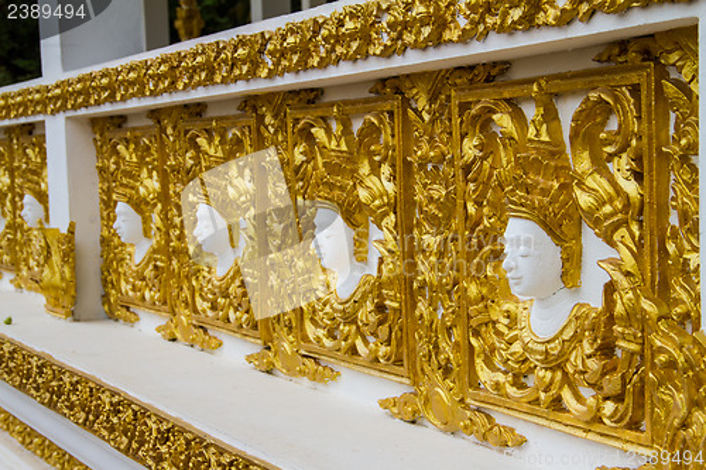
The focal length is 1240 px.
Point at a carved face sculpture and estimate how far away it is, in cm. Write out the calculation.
Pixel: (531, 260)
Endpoints: (517, 218), (544, 298)
Size in pixels = sqrt((544 - 517)**2 + (298 - 218)**2) = 84 px
True size ~ 12.3 cm
Distance from the camera = focal length * true size / size in pixels = 1240 * 12.3 / 84 = 181.6 cm
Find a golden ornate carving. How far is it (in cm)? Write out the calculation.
Pixel: (435, 257)
Endpoints: (427, 74), (444, 429)
Size in pixels = sqrt((444 - 427)**2 + (429 - 74)**2) = 355 px
True size ~ 57.4 cm
Distance from the camera = focal length * true size / size in pixels = 1240 * 57.4 / 355 = 200.5 cm
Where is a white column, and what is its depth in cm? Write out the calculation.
Pixel: (76, 205)
Endpoints: (62, 116), (93, 319)
Size in pixels = sqrt((93 - 62)**2 + (319 - 116)**2) = 205 px
True size ~ 51.5 cm
Distance from the camera = focal length * true size / size in pixels = 1240 * 51.5 / 205 = 311.5 cm
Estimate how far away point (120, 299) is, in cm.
306.0
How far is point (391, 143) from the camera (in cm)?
204.3
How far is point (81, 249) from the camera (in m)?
3.121
